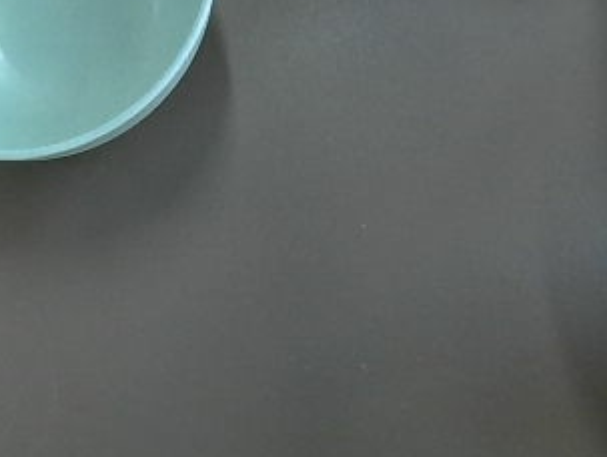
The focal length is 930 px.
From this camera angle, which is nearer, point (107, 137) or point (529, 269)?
point (107, 137)

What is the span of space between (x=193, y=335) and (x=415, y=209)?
0.10m

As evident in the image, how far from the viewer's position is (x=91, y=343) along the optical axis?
34.6 cm

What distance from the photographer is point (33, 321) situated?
348 millimetres

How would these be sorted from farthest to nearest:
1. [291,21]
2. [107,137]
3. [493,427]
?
1. [291,21]
2. [493,427]
3. [107,137]

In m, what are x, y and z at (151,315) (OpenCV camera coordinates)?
(-0.058, 0.033, 0.346)

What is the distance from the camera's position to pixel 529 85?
352mm

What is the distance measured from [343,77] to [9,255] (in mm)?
146

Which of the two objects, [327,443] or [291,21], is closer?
[327,443]

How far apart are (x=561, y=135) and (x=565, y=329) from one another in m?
0.07

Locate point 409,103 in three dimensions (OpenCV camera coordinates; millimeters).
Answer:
(39, -47, 353)

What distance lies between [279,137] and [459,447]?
0.13 metres

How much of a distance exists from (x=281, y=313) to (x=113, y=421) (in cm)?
7.5

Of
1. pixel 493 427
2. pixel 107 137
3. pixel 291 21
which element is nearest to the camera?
pixel 107 137

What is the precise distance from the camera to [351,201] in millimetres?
349

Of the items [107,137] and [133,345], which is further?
[133,345]

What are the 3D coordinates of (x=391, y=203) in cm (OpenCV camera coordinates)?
(3.2, -0.9, 34.8)

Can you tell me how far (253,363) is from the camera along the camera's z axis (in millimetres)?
343

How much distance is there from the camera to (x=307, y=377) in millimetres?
341

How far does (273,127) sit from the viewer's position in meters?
0.35

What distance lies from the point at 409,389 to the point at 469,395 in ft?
0.07

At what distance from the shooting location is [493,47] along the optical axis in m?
0.35

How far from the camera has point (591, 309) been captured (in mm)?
340
